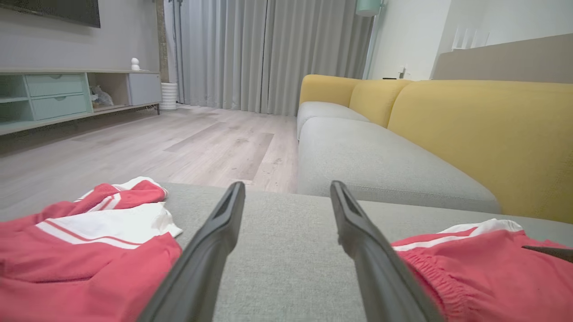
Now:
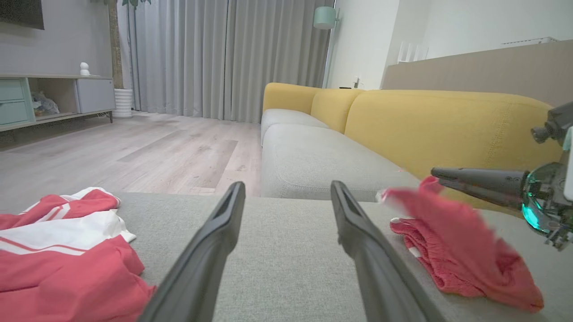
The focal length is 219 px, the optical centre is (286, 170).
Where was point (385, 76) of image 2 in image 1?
[437, 65]
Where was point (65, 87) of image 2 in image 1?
[118, 81]
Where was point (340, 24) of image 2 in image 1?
[386, 10]
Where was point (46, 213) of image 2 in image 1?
[99, 202]
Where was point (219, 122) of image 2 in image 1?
[256, 115]
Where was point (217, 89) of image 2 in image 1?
[255, 82]
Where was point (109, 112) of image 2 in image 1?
[156, 105]
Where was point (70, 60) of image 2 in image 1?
[122, 56]
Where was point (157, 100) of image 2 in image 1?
[199, 94]
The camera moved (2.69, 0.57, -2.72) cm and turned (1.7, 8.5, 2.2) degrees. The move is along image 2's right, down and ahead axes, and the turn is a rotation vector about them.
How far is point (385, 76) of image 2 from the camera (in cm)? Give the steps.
Match in image 1: (437, 65)
Lens distortion: small
With the camera's turn undone = (437, 65) rotated by (-1.7, -8.5, -2.2) degrees = (388, 76)
Parallax in x = 388 - 385 = 3 px, too small to triangulate
Depth ~ 175.8 cm
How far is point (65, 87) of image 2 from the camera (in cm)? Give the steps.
Match in image 1: (118, 81)
Lens distortion: too large to triangulate
Depth ~ 187.0 cm
